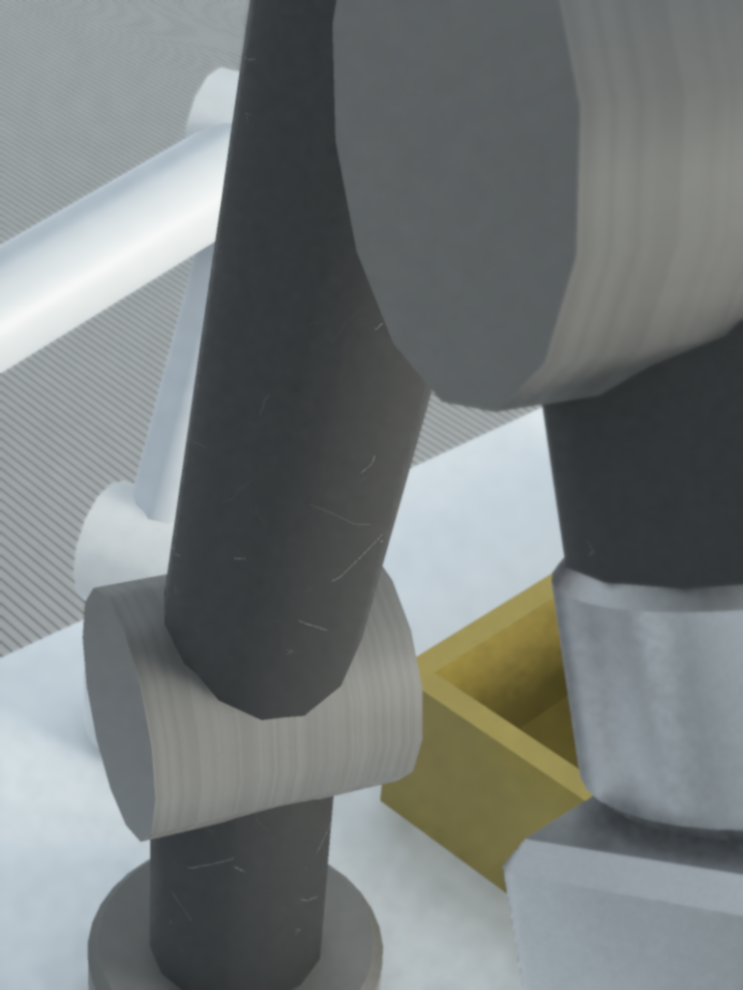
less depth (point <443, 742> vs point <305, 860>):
point <305, 860>
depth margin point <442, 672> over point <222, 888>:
5.5 inches
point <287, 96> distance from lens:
16.6 inches
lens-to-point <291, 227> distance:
17.5 inches
